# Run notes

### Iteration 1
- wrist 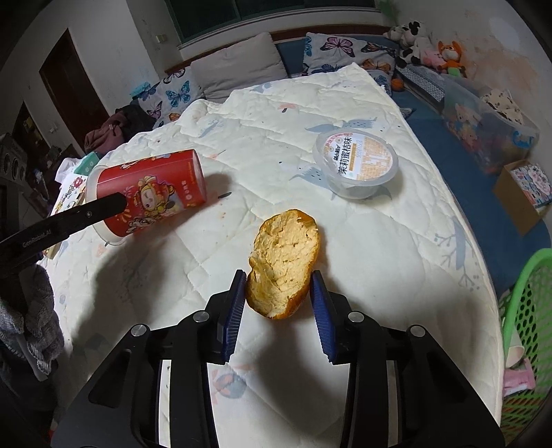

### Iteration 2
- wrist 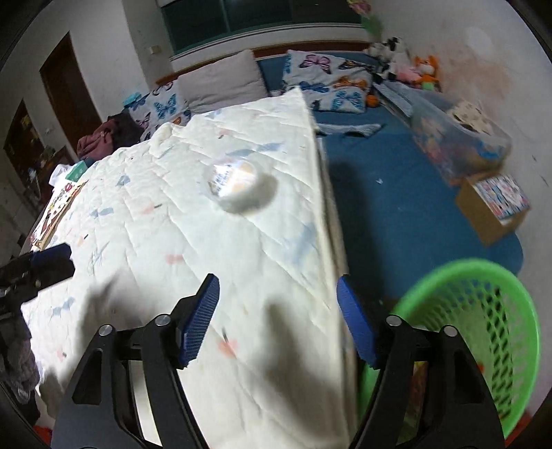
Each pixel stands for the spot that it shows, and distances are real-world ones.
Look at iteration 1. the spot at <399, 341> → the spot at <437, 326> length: 6.1 cm
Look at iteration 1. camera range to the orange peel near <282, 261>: 12.3 cm
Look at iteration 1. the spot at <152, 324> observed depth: 13.9 cm
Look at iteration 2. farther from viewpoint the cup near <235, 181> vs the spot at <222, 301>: the cup near <235, 181>
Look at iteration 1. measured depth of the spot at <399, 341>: 6.6 cm
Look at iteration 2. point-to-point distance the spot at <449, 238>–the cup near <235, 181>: 61.1 cm
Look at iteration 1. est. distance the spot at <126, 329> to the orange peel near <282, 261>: 16.2 cm
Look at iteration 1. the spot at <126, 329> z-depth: 13.9 cm
